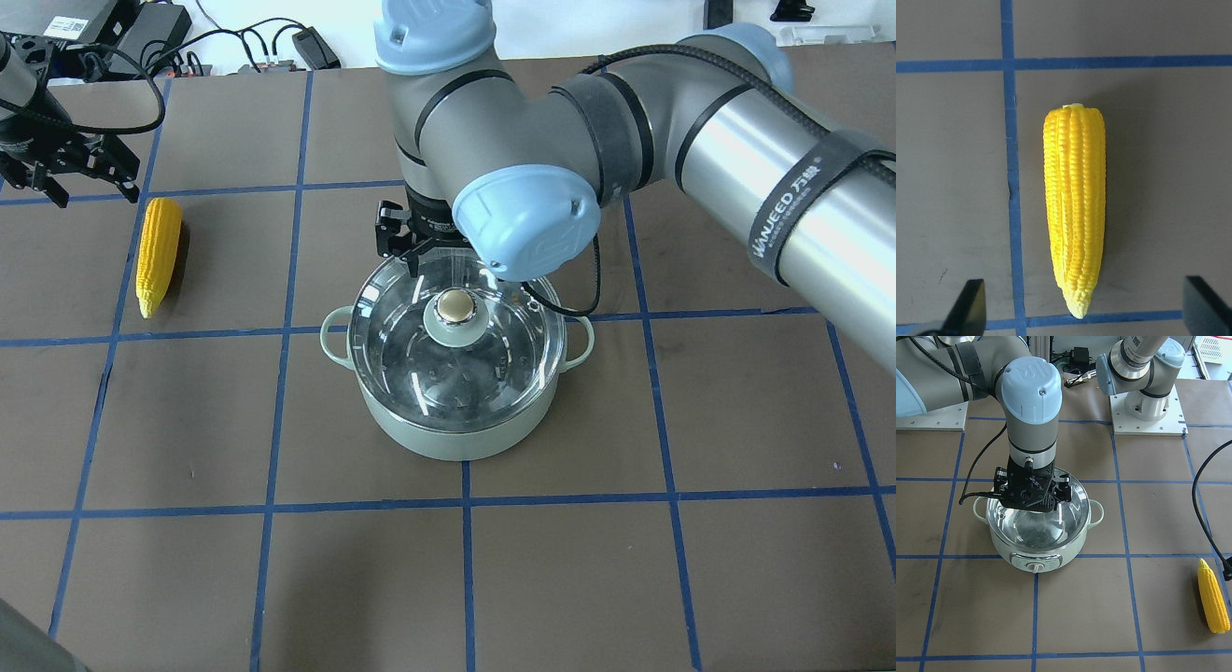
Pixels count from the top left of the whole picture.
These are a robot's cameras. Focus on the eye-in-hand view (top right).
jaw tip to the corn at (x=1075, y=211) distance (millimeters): 96
